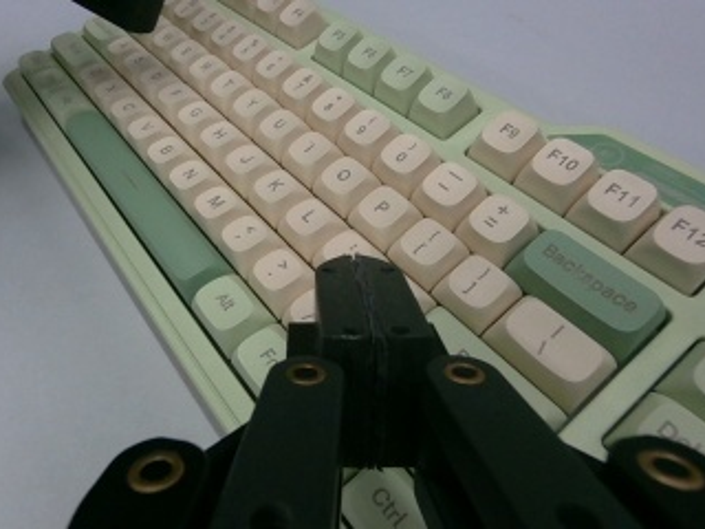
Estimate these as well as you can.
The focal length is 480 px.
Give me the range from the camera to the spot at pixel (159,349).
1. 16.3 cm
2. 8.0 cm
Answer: 1
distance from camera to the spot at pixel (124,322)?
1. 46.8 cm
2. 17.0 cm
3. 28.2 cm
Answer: 2
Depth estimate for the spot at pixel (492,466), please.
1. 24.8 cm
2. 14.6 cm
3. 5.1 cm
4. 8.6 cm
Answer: 3
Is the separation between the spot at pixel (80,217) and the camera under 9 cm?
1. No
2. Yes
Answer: 1
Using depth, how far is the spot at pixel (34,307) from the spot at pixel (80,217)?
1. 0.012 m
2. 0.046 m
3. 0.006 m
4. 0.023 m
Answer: 2
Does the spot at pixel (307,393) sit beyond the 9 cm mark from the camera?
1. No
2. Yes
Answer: 1
